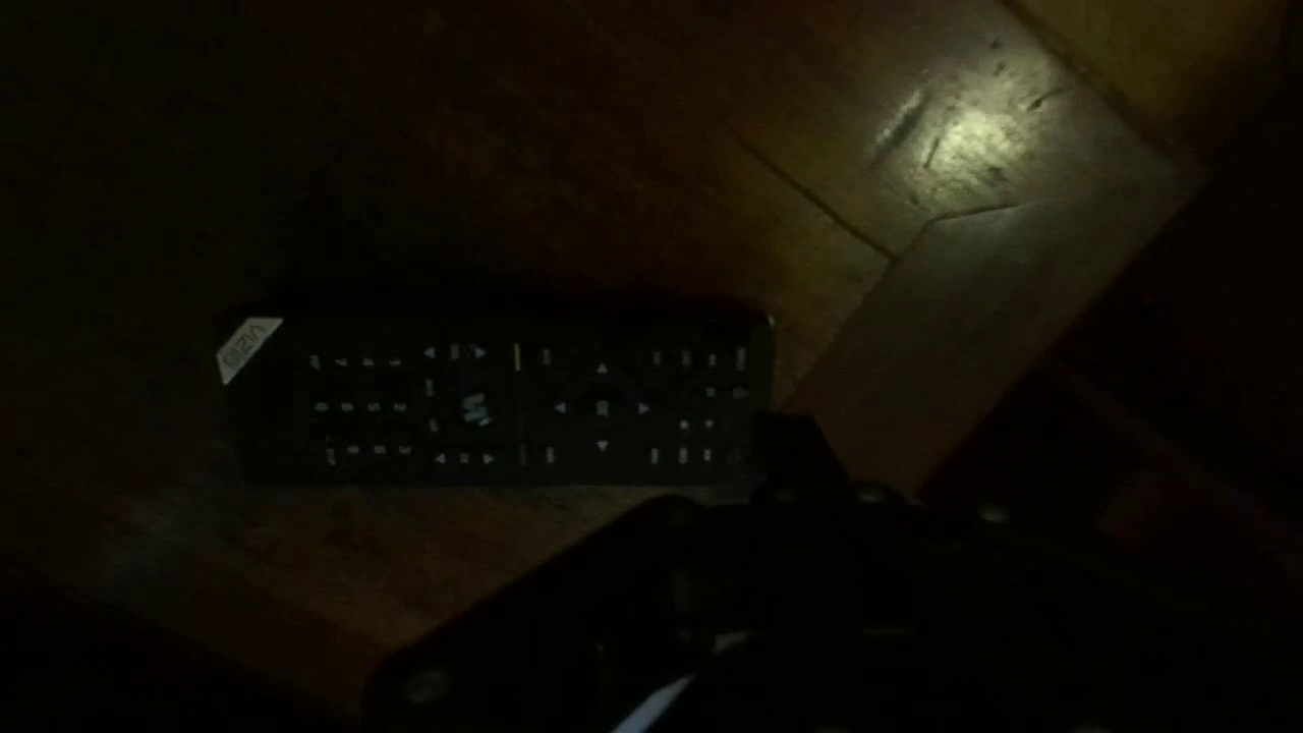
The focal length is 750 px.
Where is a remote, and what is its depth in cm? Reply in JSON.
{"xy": [495, 400], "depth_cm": 21.9}
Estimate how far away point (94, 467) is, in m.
0.251
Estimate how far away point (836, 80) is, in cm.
21.4
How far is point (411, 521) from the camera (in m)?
0.263
